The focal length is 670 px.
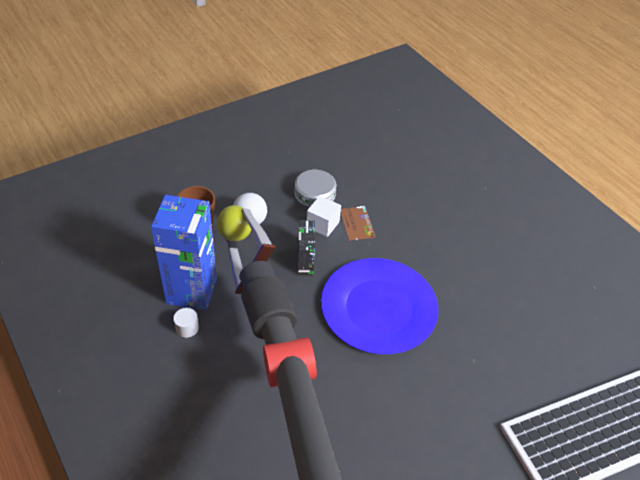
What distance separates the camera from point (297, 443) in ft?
2.673

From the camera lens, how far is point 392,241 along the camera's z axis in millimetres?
1323

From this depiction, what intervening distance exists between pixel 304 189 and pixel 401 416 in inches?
19.78

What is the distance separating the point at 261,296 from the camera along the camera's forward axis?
1.047m

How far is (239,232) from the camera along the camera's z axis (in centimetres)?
117.8

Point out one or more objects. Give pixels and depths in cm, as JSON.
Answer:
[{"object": "box", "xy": [306, 247], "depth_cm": 120.2}]

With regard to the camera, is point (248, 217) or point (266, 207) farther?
point (266, 207)

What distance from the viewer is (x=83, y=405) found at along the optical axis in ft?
3.478

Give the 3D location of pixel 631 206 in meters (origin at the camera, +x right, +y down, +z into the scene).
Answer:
(1.113, -0.120, 2.396)

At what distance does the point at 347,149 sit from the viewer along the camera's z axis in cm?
149.6

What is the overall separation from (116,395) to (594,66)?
2.645 metres

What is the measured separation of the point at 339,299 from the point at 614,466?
20.25 inches

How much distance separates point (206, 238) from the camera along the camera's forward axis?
110.5 centimetres

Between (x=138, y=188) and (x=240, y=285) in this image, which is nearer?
(x=240, y=285)

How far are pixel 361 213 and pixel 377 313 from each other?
0.249 metres

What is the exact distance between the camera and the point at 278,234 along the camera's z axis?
4.327ft

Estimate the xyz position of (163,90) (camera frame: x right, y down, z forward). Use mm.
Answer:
(-627, -599, 2686)

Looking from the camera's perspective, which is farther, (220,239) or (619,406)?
(220,239)
